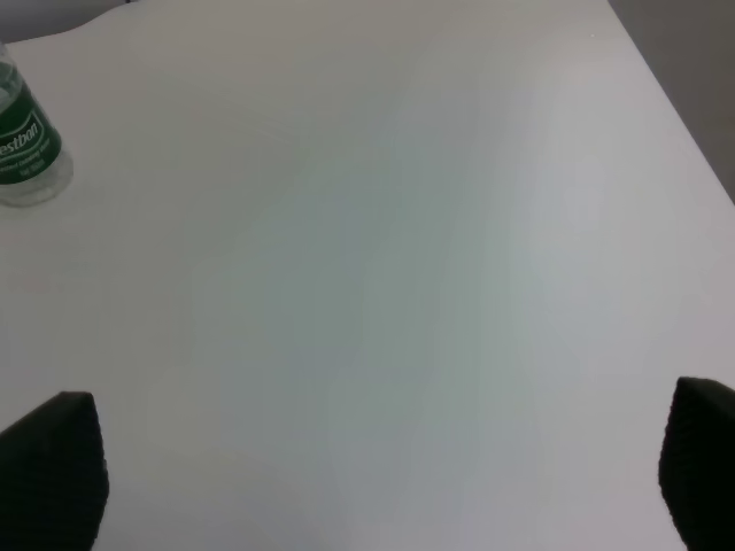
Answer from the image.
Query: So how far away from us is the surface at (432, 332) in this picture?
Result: 0.373 m
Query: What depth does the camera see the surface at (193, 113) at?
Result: 0.474 m
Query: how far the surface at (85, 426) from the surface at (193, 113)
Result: 0.393 m
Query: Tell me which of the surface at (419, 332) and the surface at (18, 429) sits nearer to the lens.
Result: the surface at (18, 429)
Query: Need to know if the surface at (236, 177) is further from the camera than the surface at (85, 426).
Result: yes
